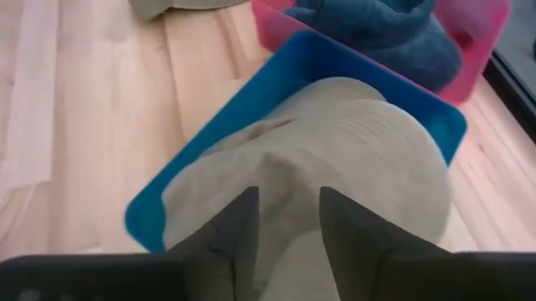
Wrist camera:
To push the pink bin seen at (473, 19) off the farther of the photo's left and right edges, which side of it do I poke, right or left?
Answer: Right
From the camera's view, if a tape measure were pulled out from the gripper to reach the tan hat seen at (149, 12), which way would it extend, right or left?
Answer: Left
